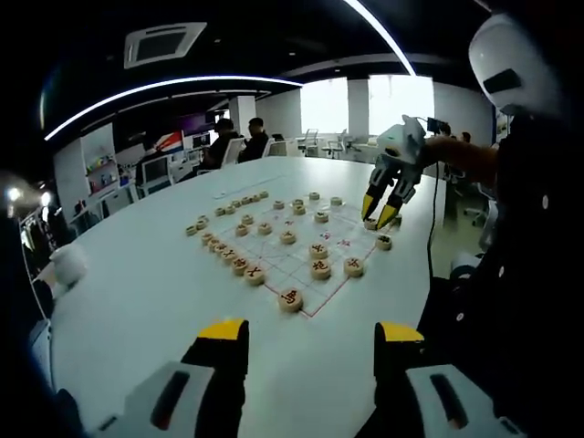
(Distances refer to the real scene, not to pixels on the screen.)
Going straight from the spot at pixel (167,161) to the spot at pixel (341,107) covers 421.4 cm.
Seen from the camera, the spot at pixel (343,265) lies at a depth of 24.0 cm.
Along the camera's viewing axis, the spot at pixel (386,244) is 27.3 cm out.
The vector from the spot at pixel (343,265) to the spot at pixel (426,196) has a length of 42.4 cm.
The 3D distance between the spot at pixel (386,244) and the spot at pixel (224,235) comes to 28.3 cm.
Checking the spot at pixel (224,235) against the spot at pixel (426,196), the farther from the camera turns out to be the spot at pixel (426,196).
Between the spot at pixel (167,161) and the spot at pixel (341,107), the one that lies farther from the camera is the spot at pixel (341,107).
